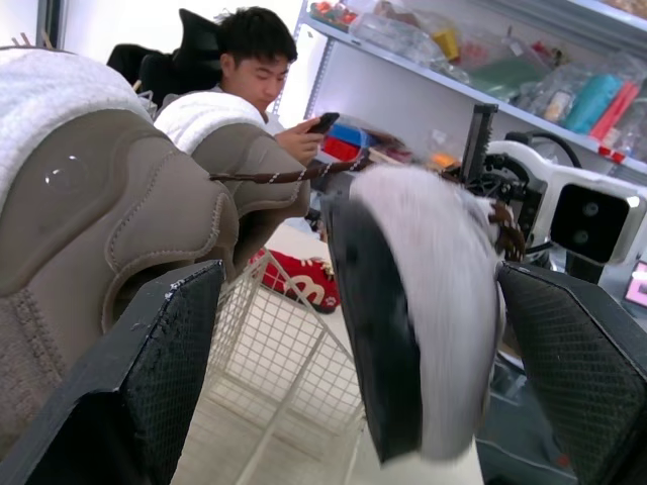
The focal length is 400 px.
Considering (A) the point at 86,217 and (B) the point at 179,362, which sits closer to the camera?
(B) the point at 179,362

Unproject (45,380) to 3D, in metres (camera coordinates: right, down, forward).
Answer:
(-0.095, 0.047, 0.132)

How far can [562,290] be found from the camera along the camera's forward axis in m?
0.075

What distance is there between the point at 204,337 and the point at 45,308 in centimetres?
7.8

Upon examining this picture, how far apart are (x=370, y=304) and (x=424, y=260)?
0.054 feet

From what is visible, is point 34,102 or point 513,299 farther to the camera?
point 34,102

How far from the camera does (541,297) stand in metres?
0.082

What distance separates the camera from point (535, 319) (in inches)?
3.30

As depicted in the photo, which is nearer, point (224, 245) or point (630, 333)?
point (630, 333)

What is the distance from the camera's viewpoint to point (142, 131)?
5.87 inches

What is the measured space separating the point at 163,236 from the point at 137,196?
0.016 m

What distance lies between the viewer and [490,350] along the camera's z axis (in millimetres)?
94

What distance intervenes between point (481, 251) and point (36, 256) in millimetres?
138

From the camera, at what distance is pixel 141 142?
145 mm

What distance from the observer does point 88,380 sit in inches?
2.24

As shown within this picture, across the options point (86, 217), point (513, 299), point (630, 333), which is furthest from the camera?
point (86, 217)

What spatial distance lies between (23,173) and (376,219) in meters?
0.119

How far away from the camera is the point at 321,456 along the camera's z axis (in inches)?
15.93

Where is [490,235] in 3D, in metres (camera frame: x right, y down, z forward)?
(0.048, -0.002, 0.118)

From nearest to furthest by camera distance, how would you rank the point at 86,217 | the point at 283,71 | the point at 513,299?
the point at 513,299 < the point at 86,217 < the point at 283,71

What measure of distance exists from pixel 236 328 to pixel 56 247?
0.266 metres

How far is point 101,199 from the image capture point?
0.133 metres

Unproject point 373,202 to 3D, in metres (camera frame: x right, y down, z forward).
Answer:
(0.012, -0.010, 0.105)
